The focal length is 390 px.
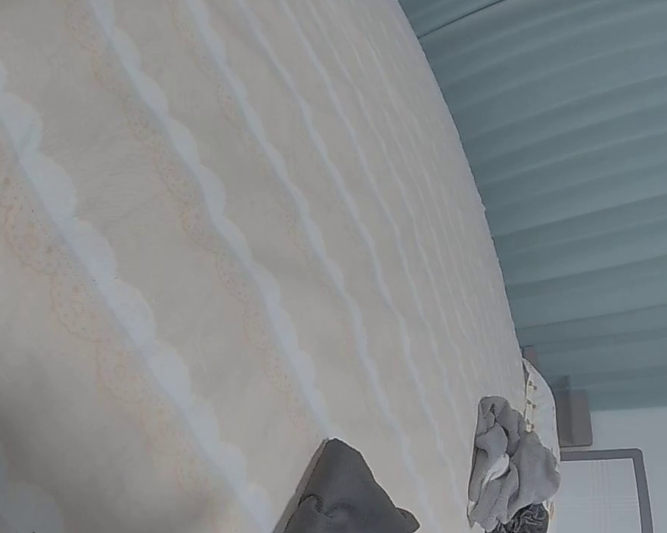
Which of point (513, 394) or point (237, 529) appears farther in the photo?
point (513, 394)

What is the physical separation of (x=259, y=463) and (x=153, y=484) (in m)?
0.063

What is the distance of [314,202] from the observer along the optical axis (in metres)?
0.285

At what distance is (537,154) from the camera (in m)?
1.430

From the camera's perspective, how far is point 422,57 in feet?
3.687

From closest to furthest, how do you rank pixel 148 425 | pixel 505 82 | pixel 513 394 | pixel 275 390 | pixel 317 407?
pixel 148 425 → pixel 275 390 → pixel 317 407 → pixel 513 394 → pixel 505 82

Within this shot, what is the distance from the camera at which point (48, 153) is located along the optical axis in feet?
0.406

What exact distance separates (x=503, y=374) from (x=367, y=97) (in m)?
0.739

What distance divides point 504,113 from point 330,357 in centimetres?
146.3

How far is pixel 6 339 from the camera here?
0.092 m

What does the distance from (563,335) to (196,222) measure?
6.171ft

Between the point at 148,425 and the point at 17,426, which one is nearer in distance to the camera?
the point at 17,426

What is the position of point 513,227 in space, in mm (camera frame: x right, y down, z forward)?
(700, -166, 1557)

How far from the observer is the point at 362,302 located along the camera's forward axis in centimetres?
31.2

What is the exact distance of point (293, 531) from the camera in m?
0.171

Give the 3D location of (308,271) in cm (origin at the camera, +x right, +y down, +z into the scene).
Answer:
(-1.5, 0.3, 25.4)

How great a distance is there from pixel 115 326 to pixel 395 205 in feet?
1.175

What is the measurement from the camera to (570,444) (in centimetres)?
149.3

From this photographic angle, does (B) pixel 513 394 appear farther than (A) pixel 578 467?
No

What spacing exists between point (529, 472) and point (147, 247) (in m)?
0.642

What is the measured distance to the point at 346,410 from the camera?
10.06 inches

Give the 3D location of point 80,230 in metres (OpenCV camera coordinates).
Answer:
(-0.092, -0.017, 0.128)

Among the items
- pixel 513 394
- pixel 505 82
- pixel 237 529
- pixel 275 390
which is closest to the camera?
pixel 237 529
